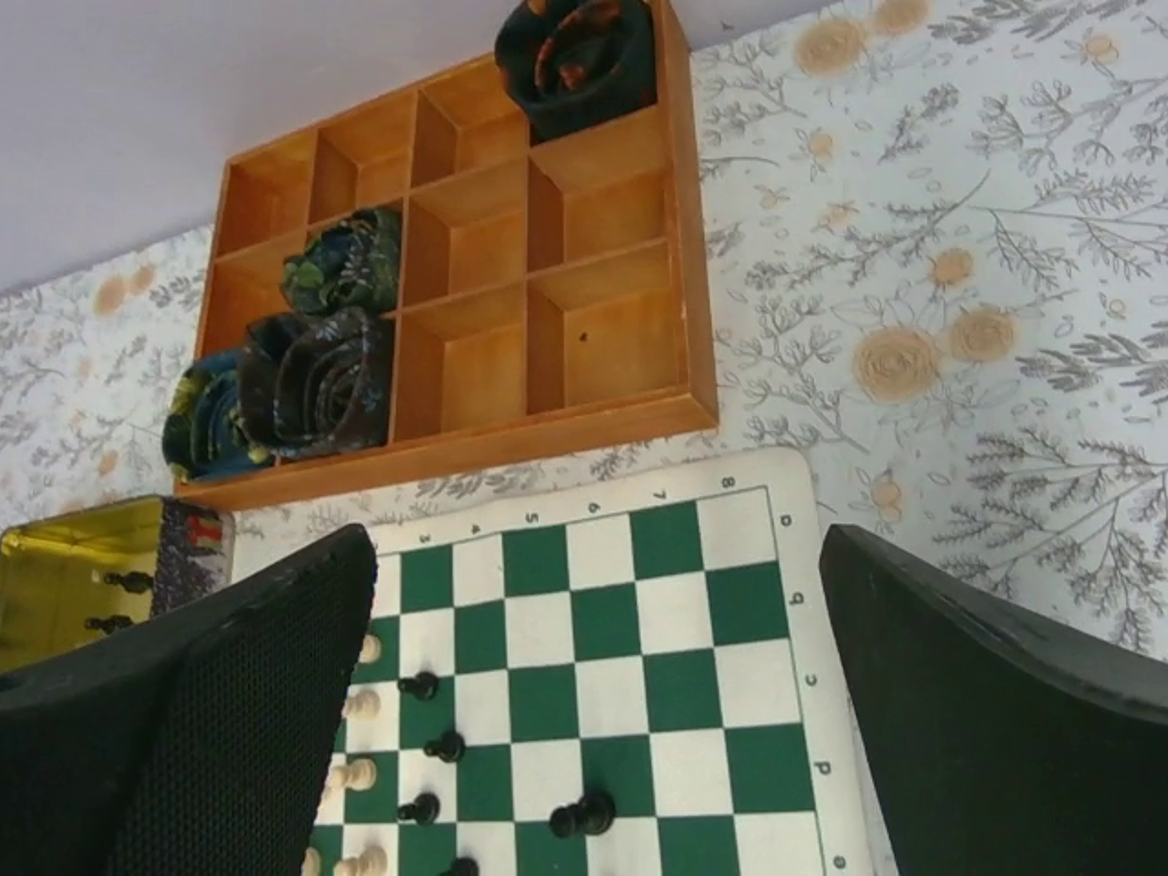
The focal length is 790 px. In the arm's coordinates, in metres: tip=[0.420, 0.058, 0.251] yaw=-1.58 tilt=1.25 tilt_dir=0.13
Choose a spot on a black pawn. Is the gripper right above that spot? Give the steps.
Black pawn: at (422, 811)
Spot straight below the gripper: (822, 654)
Gap right in the image ≈ -0.208 m
Gap up in the image ≈ -0.071 m
Image right, in the arm's axes = (cos(yaw), sin(yaw)) = (cos(-1.58), sin(-1.58)) = (-0.009, -1.000)
Image up, in the arm's axes = (-sin(yaw), cos(yaw)) = (1.000, -0.009)
Move = gap right × image right + gap up × image up = -0.208 × (-0.009, -1.000) + (-0.071) × (1.000, -0.009) = (-0.069, 0.209) m
Target = tip + move = (0.420, 0.058) + (-0.069, 0.209) = (0.351, 0.267) m
Length of the move = √((-0.069)² + 0.209²) = 0.220 m
Lined up (within 0.02 m)? 0.220 ≥ 0.02, so no
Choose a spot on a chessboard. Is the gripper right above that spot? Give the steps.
Chessboard: at (604, 615)
Spot straight below the gripper: (822, 654)
Gap right in the image ≈ -0.107 m
Gap up in the image ≈ 0.024 m
Image right, in the arm's axes = (cos(yaw), sin(yaw)) = (cos(-1.58), sin(-1.58)) = (-0.009, -1.000)
Image up, in the arm's axes = (-sin(yaw), cos(yaw)) = (1.000, -0.009)
Move = gap right × image right + gap up × image up = -0.107 × (-0.009, -1.000) + 0.024 × (1.000, -0.009) = (0.025, 0.107) m
Target = tip + move = (0.420, 0.058) + (0.025, 0.107) = (0.445, 0.165) m
Length of the move = √(0.025² + 0.107²) = 0.110 m
Lined up (within 0.02 m)? 0.110 ≥ 0.02, so no
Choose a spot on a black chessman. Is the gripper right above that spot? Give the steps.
Black chessman: at (588, 816)
Spot straight below the gripper: (822, 654)
Gap right in the image ≈ -0.113 m
Gap up in the image ≈ -0.070 m
Image right, in the arm's axes = (cos(yaw), sin(yaw)) = (cos(-1.58), sin(-1.58)) = (-0.009, -1.000)
Image up, in the arm's axes = (-sin(yaw), cos(yaw)) = (1.000, -0.009)
Move = gap right × image right + gap up × image up = -0.113 × (-0.009, -1.000) + (-0.070) × (1.000, -0.009) = (-0.069, 0.114) m
Target = tip + move = (0.420, 0.058) + (-0.069, 0.114) = (0.351, 0.172) m
Length of the move = √((-0.069)² + 0.114²) = 0.133 m
Lined up (within 0.02 m)? 0.133 ≥ 0.02, so no
